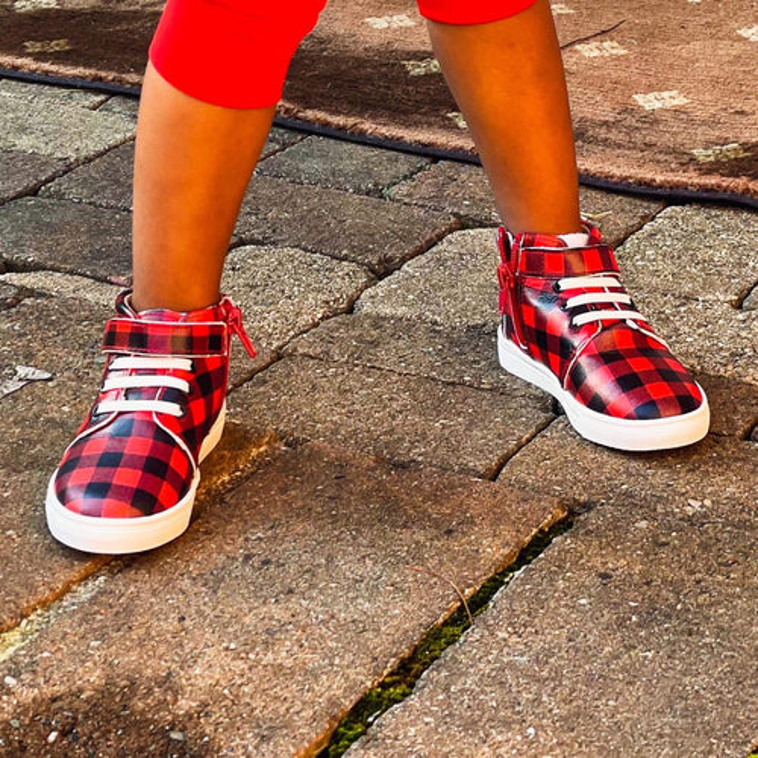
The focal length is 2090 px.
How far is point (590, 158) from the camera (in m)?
1.57
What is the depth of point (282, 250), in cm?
143.4
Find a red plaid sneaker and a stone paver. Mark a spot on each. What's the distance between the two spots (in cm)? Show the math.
Red plaid sneaker: at (146, 429), depth ≈ 112.3 cm
Stone paver: at (391, 414), depth ≈ 121.7 cm
Difference in the image plane ≈ 13.3 cm
Depth difference = 121.7 - 112.3 = 9.4 cm
Straight-line distance = sqrt(difference in the image plane^2 + depth difference^2) = sqrt(13.3^2 + 9.4^2) = 16.3 cm
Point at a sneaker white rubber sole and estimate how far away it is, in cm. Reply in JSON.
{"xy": [602, 422], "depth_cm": 117.4}
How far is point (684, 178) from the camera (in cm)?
151.9
